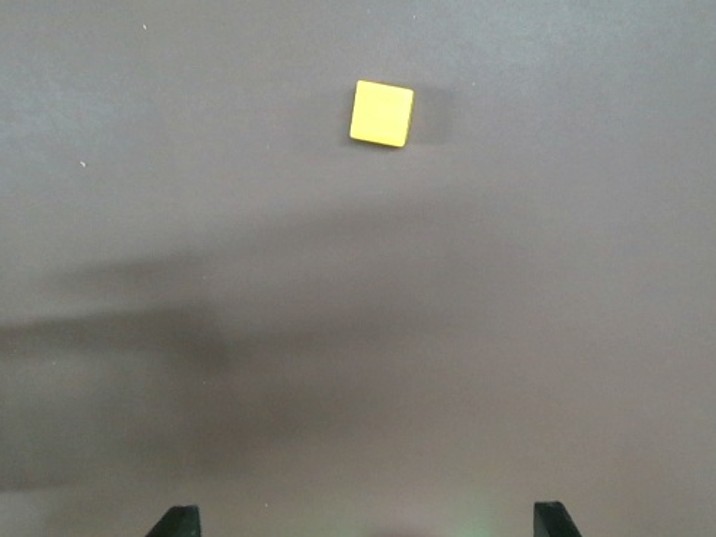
The width of the block is 0.050m.
The estimated depth of the block from the camera is 0.505m.
